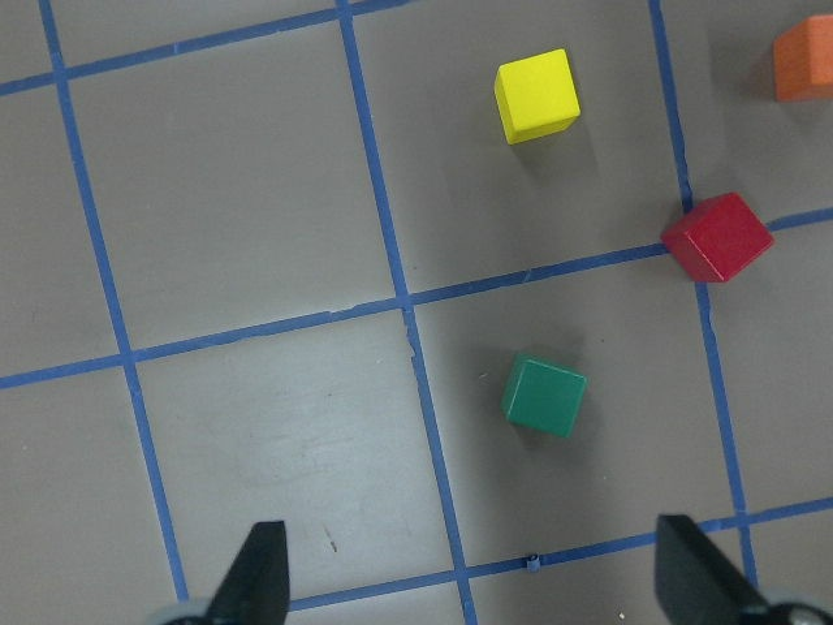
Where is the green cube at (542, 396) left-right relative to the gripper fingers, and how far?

3.0 in to the right

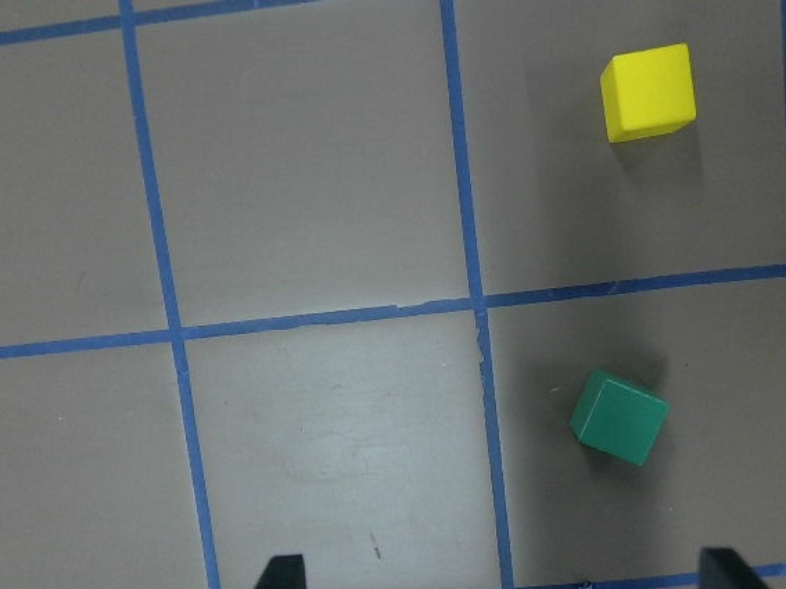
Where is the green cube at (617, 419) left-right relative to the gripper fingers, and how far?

4.1 in to the right

